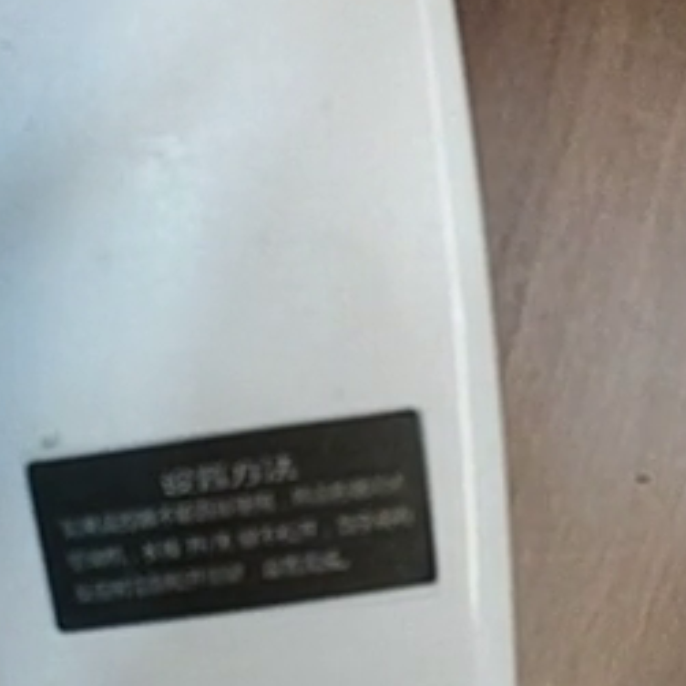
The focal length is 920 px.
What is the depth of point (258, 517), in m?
0.084
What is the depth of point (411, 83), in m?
0.078
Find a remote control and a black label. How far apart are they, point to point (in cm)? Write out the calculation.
Remote control: pixel (200, 274), depth: about 8.1 cm
Black label: pixel (230, 520), depth: about 8.4 cm
Gap in the image plane: about 2.2 cm
Depth gap = 8.4 - 8.1 = 0.3 cm
Total distance = sqrt(gap in the image plane^2 + depth gap^2) = sqrt(2.2^2 + 0.3^2) = 2.2 cm
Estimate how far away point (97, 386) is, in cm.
8.3
